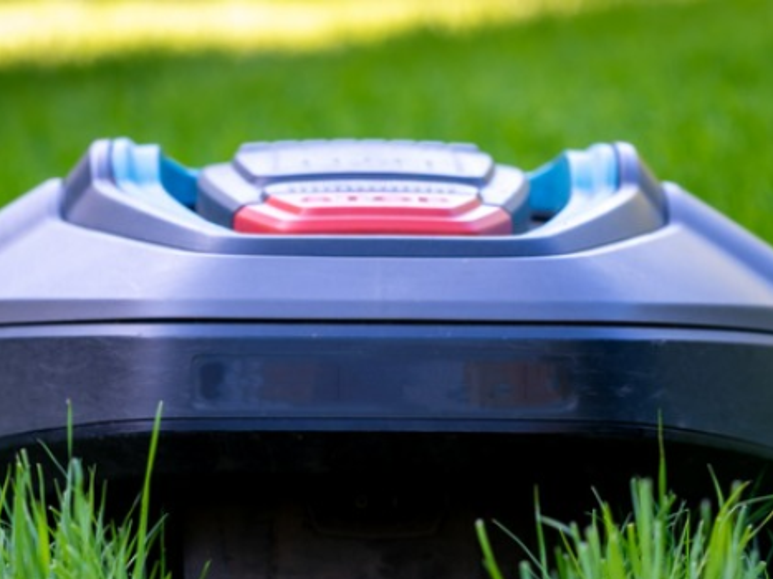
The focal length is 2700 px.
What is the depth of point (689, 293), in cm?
116.2
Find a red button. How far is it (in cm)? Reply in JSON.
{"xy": [373, 215], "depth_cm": 117.3}
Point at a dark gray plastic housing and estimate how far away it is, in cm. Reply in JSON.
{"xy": [356, 336], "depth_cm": 112.2}
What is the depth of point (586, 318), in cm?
113.4
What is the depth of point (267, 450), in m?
1.12
